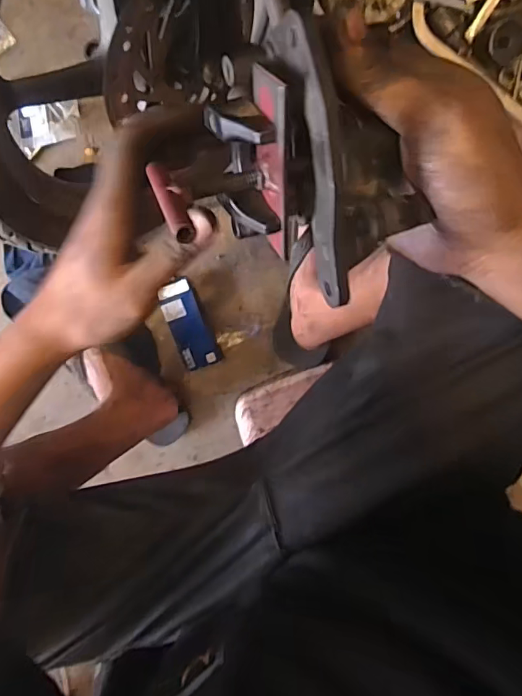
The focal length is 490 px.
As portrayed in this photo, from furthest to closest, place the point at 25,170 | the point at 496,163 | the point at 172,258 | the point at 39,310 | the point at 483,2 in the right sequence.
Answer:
the point at 483,2 → the point at 25,170 → the point at 39,310 → the point at 172,258 → the point at 496,163

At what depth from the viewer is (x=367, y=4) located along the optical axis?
24.68 inches

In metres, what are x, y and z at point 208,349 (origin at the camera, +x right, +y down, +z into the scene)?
(-0.083, -0.003, 0.749)

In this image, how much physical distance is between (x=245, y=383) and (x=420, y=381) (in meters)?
0.44

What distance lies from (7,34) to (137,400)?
59.2 centimetres

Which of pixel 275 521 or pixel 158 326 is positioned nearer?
pixel 275 521

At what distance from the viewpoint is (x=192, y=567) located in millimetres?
422

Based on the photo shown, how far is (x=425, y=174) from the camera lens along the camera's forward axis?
7.55 inches

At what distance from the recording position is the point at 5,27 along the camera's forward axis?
64.0 cm

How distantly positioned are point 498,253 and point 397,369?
16.3cm

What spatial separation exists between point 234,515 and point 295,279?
34.3cm

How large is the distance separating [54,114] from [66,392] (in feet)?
1.50

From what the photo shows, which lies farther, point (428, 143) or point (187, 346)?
point (187, 346)

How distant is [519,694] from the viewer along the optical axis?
0.714 feet

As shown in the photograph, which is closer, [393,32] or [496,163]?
[496,163]

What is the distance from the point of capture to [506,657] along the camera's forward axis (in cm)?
23.2

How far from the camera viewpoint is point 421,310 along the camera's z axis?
355mm

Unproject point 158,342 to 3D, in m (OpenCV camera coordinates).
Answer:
(-0.168, -0.013, 0.777)

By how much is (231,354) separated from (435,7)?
0.55 meters

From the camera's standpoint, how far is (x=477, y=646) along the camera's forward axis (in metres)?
0.24

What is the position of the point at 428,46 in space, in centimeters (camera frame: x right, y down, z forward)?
(21.0, -38.2, 59.0)

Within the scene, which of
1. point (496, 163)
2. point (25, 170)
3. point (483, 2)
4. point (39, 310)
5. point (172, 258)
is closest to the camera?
point (496, 163)

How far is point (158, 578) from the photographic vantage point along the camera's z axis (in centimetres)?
42.0
